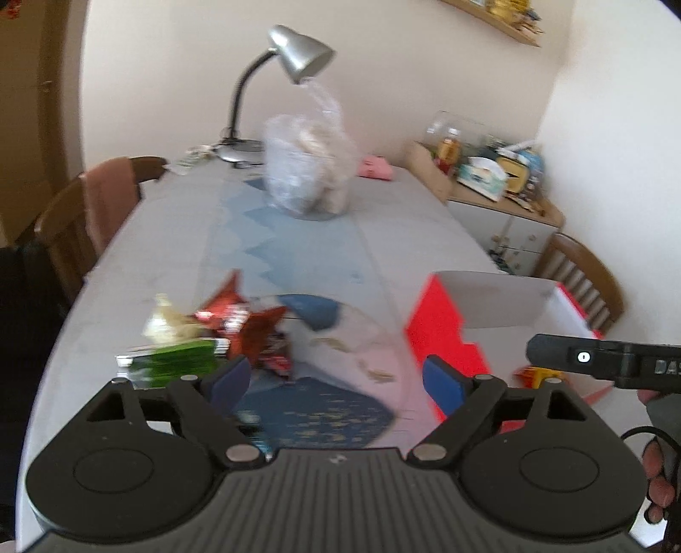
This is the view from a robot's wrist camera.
delta depth the point at (473,209) vs the point at (235,113)? A rough figure will do. Tell me briefly. -> Just about 134 mm.
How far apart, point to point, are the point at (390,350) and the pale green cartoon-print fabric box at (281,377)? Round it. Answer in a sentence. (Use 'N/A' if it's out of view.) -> N/A
How far is the snacks at (221,336) located from the point at (434,223)? A rough figure will do. Answer in a sentence. (Use 'N/A' if it's out of view.) -> The distance is about 614 mm.
How far away does the table at (404,230) sit from the point where this was shot? A rough figure will do. Tell me briefly. (Use 'N/A' if it's out of view.) -> Looks like 698 mm.
